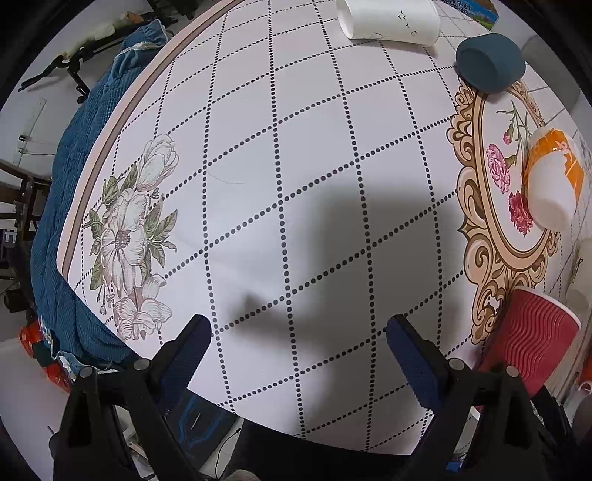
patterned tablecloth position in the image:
[281, 178]
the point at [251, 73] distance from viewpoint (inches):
6
